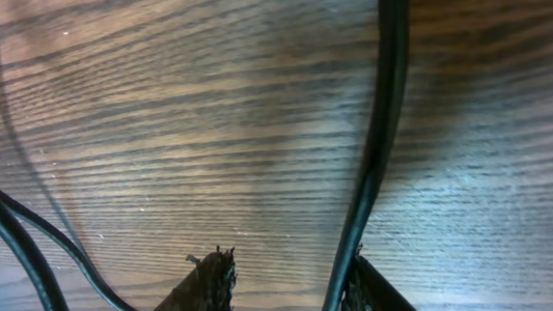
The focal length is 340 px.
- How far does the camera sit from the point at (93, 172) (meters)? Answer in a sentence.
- Judging by eye, the point at (93, 172) is 0.137 metres from the camera.
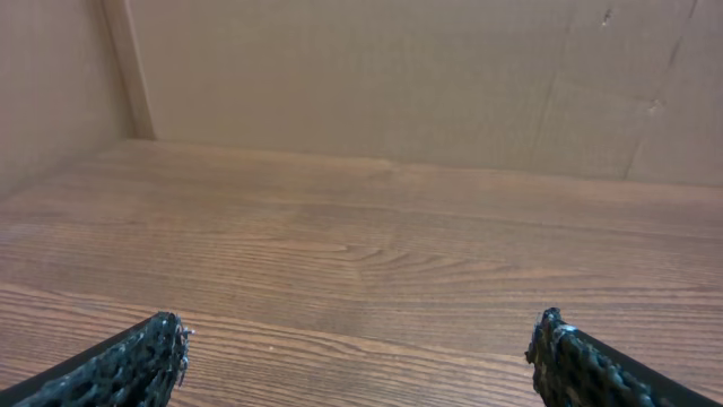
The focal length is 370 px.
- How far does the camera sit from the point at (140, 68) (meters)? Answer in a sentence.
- Judging by eye, the point at (140, 68) is 0.621 metres from the camera.
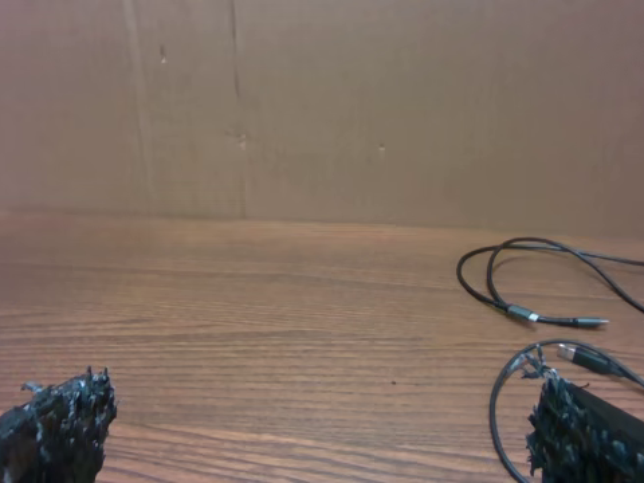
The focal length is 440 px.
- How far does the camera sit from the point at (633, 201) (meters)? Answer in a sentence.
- Judging by eye, the point at (633, 201) is 0.585 metres from the camera.
